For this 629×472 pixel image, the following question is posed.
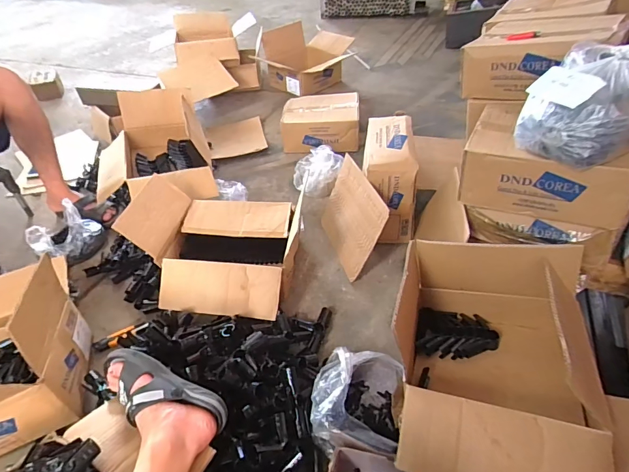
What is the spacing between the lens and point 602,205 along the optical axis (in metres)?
0.788

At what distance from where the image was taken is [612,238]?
89.2 cm

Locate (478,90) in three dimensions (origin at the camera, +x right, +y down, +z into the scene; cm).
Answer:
(46.7, -41.4, 108.9)

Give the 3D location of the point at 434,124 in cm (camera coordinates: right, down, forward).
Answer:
(57.8, -53.4, 183.6)

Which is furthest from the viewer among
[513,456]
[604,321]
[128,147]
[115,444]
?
[128,147]

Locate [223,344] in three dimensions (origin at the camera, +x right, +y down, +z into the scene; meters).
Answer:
(-0.204, 0.244, 0.859)

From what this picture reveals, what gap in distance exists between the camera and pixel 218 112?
7.141ft

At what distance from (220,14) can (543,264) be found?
7.472 feet

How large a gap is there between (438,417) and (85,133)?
209.7 cm

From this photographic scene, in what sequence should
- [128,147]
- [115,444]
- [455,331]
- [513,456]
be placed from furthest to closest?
1. [128,147]
2. [455,331]
3. [115,444]
4. [513,456]

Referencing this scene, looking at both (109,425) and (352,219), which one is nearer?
(109,425)

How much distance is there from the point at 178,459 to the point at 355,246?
0.692 m

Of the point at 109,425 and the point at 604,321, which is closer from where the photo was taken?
the point at 109,425

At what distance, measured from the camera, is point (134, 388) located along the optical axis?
27.51 inches

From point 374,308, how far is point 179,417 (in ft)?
1.816

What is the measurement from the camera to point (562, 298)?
76.4cm

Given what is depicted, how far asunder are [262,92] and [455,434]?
6.921 feet

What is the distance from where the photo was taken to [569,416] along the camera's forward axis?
696 mm

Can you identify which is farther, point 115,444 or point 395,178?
point 395,178

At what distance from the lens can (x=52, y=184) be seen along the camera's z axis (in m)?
1.338

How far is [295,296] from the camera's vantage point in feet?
3.544

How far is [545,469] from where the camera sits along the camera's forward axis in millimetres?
593

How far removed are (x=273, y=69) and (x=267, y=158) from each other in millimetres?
824
